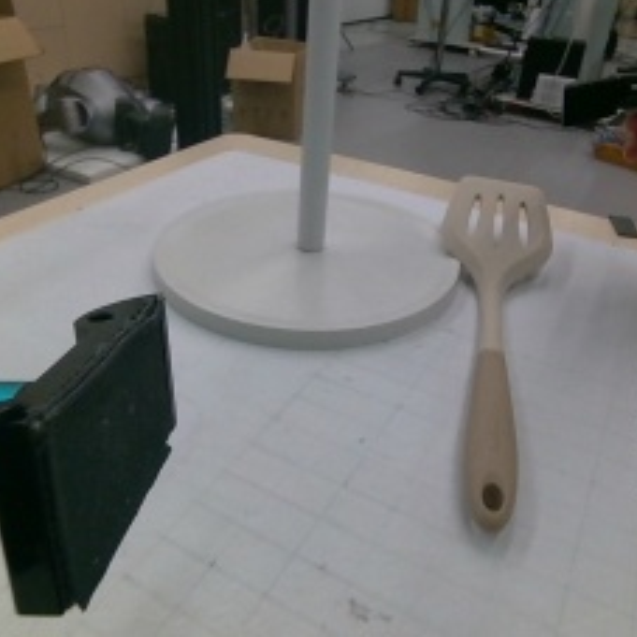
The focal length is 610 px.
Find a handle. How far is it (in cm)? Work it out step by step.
Pixel: (489, 453)
Opposite edges: (467, 440), (514, 440)
Apparent size = 514 - 467 = 47 px
Physical size ≈ 2.1 cm
Depth = focal length · physical size / apparent size = 610 · 2.1 / 47 = 27.3 cm
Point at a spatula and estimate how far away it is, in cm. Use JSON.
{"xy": [495, 231], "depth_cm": 46.1}
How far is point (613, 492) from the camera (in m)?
0.268
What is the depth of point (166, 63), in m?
2.953
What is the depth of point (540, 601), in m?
0.220
